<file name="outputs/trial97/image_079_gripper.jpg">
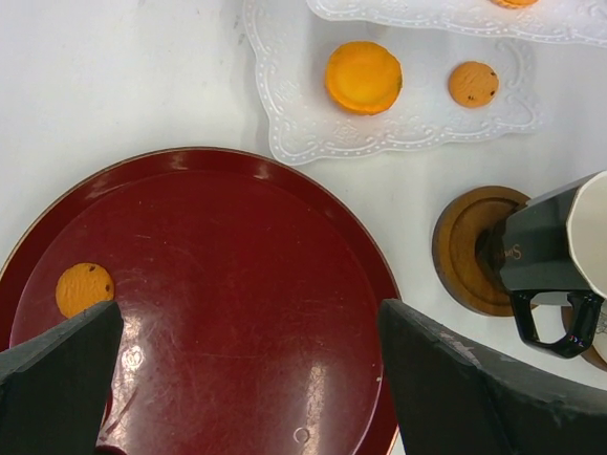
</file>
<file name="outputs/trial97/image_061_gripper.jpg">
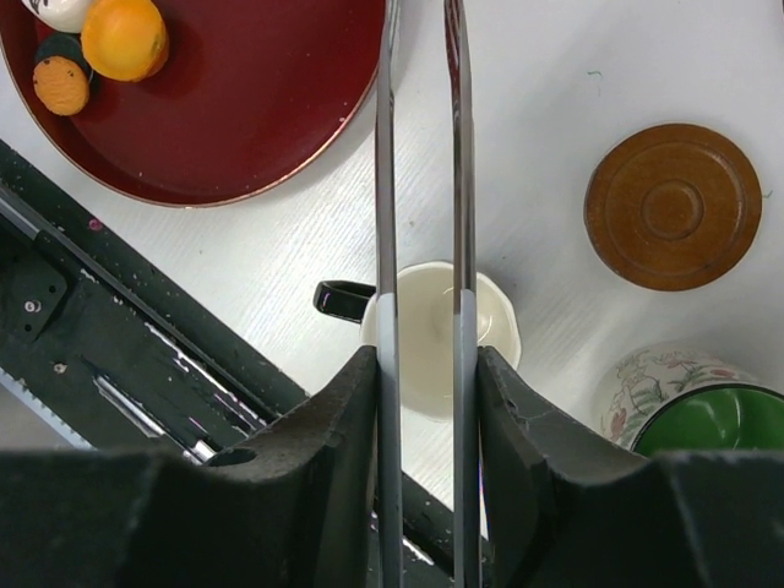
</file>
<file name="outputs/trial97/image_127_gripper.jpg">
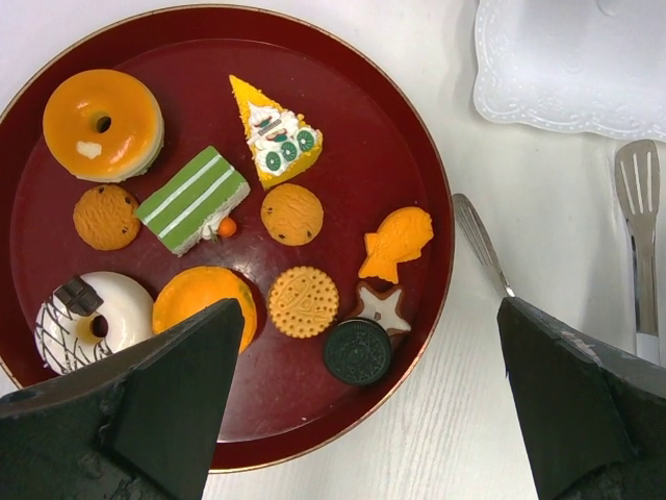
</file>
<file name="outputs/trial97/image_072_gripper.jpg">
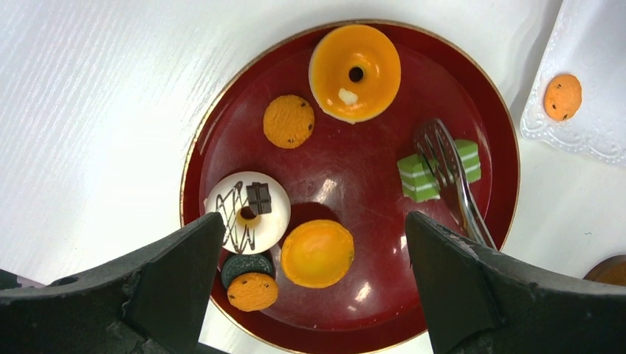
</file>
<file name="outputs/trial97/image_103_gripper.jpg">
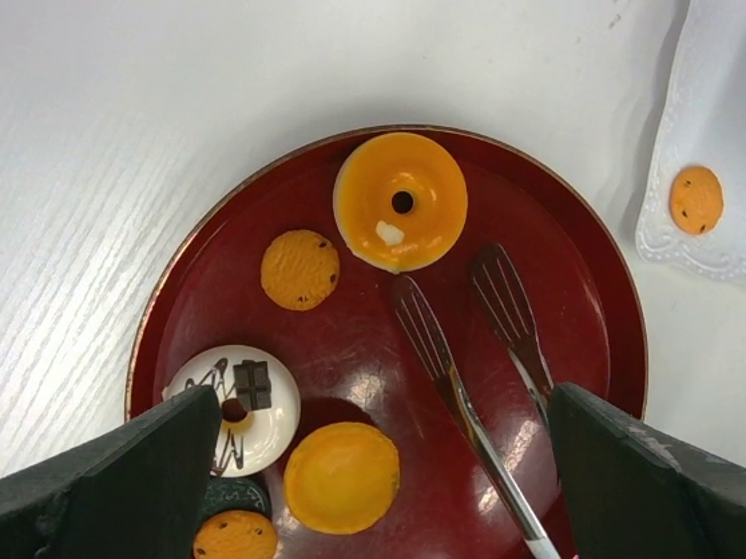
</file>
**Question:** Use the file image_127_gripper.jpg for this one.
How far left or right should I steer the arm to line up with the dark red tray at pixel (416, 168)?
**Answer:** 1.3 inches to the right, more or less.

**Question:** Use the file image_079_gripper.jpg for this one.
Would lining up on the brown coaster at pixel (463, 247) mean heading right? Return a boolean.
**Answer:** true

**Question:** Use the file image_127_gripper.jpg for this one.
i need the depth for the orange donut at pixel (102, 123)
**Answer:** I'd say 11.1 inches.

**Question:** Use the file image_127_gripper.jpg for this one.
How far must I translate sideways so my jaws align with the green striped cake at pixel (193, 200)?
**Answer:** It's 4.3 inches to the left.

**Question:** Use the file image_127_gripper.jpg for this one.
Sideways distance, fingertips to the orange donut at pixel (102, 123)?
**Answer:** Roughly 6.7 inches to the left.

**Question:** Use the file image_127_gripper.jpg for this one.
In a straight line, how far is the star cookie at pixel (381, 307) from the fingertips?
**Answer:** roughly 6.2 inches

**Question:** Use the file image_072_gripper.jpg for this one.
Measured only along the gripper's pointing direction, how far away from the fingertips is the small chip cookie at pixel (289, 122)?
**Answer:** Estimated 4.6 inches.

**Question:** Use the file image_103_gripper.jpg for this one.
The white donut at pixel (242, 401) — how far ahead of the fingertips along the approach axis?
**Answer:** Something like 2.7 inches.

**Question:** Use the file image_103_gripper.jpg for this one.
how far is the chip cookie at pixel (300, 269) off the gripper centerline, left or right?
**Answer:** 1.8 inches to the left or so.

